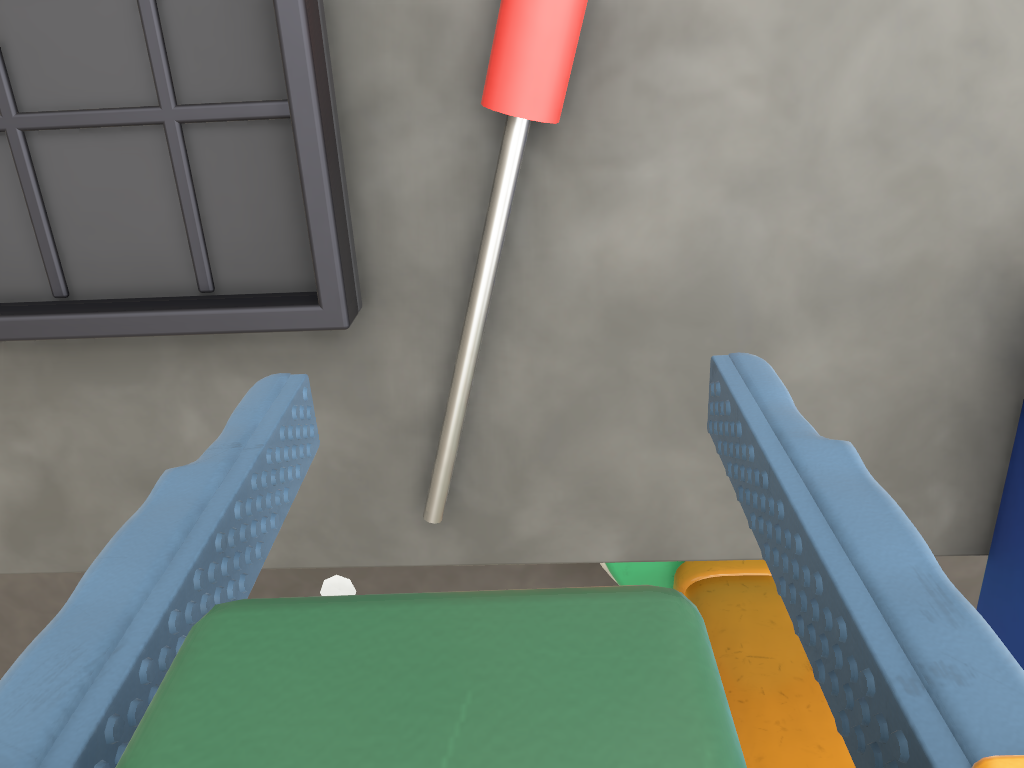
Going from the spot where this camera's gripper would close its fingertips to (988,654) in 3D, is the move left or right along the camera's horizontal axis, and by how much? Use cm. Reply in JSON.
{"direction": "right", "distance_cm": 5.0}

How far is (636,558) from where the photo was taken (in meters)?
0.350

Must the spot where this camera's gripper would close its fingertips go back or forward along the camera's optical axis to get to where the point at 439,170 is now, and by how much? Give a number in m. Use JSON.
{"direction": "forward", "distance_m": 0.118}

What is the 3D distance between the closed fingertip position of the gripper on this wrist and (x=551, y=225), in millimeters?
139

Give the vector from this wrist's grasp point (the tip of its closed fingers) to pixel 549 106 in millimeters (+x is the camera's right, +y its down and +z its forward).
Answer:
(12, -90, 87)

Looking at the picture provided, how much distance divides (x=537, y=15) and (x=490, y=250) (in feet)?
0.248

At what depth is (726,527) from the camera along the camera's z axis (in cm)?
34.2

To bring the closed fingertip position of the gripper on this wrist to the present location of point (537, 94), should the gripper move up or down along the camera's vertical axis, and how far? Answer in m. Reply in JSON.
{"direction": "up", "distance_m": 0.093}

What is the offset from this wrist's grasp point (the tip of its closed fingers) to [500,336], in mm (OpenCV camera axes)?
(-4, -22, 143)

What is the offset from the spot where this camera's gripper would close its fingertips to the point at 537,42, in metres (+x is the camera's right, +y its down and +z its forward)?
(0.008, -0.106, 0.076)

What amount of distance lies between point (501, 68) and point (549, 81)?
0.60 inches

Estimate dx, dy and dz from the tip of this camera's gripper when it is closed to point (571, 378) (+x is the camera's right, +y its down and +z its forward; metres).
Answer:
(0.024, -0.006, 0.149)

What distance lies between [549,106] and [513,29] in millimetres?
25

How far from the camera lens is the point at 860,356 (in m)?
0.309

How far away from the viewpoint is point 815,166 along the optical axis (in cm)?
28.1

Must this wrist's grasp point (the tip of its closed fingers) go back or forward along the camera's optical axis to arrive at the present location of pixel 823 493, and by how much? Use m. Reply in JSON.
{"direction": "back", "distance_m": 0.055}

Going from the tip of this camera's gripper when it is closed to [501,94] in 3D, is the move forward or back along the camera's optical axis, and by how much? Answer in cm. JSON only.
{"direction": "forward", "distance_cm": 8.4}

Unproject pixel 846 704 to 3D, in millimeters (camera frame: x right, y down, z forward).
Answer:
(38, 37, 94)

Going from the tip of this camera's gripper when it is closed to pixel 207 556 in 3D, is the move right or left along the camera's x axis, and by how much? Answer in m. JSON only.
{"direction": "left", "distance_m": 0.042}

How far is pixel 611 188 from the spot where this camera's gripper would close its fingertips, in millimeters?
143
